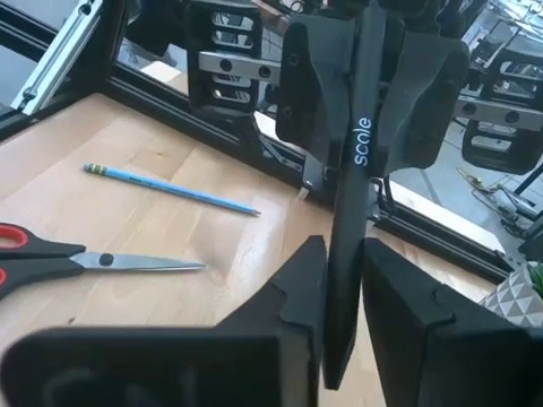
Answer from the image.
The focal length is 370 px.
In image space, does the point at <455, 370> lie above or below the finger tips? In the image, the point at <455, 370> is below the finger tips.
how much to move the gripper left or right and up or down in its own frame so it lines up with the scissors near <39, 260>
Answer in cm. The sideways and vertical offset from the gripper's axis to the scissors near <39, 260> is 19.7 cm to the left and 7.1 cm down.
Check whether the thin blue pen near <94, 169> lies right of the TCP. No
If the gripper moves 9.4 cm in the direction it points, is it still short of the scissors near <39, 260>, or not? Yes
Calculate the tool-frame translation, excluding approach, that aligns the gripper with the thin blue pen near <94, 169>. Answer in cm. Move 21.7 cm to the left and 3.8 cm down.
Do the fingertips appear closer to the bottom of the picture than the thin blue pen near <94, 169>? Yes.
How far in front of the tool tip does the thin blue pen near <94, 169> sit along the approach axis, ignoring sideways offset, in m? That'd be 0.244 m.
